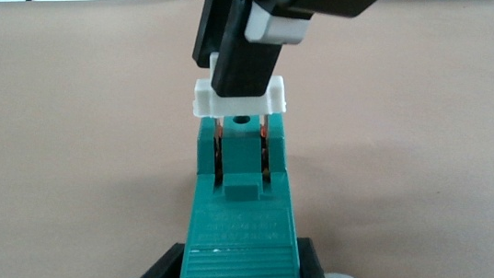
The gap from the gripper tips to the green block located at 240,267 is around 4.6 centimetres.
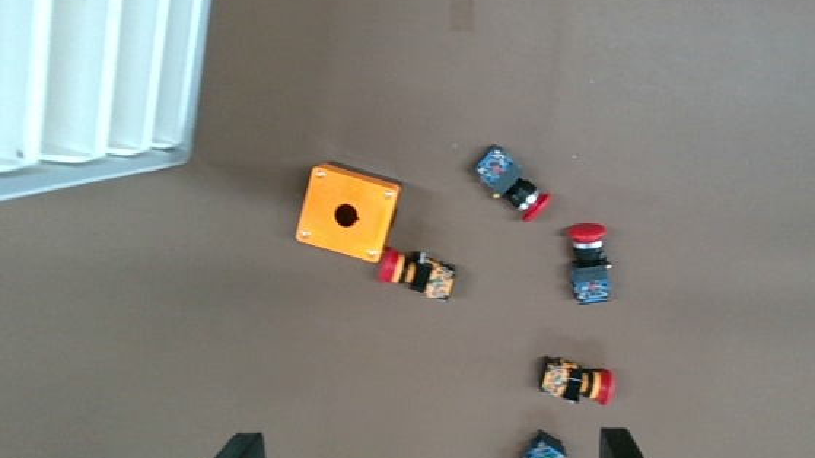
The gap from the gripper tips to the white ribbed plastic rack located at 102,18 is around 39.0 centimetres.
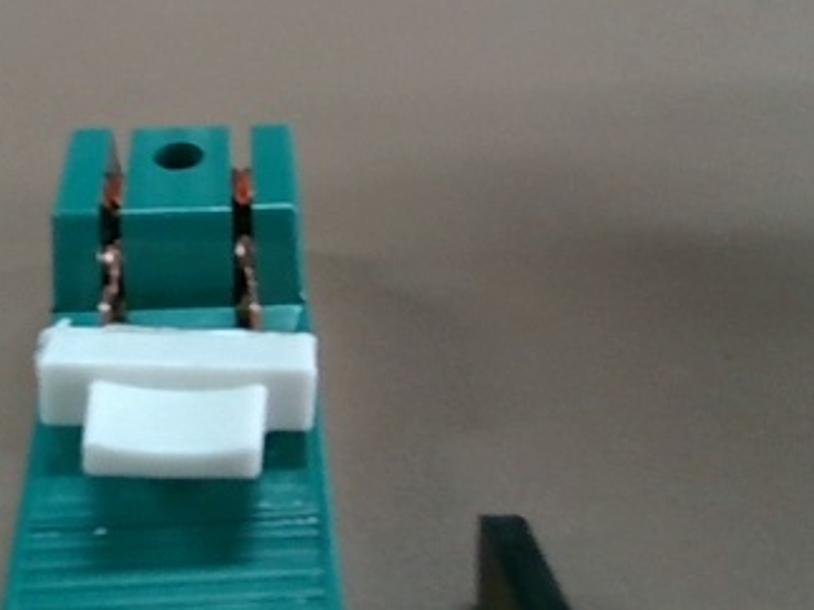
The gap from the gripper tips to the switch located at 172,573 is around 4.7 centimetres.
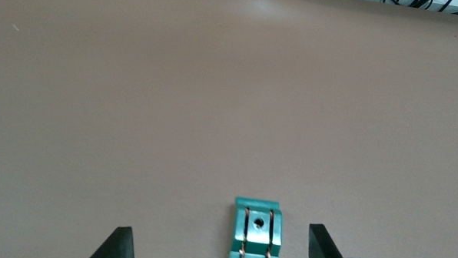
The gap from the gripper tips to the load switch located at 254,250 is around 10.0 centimetres.
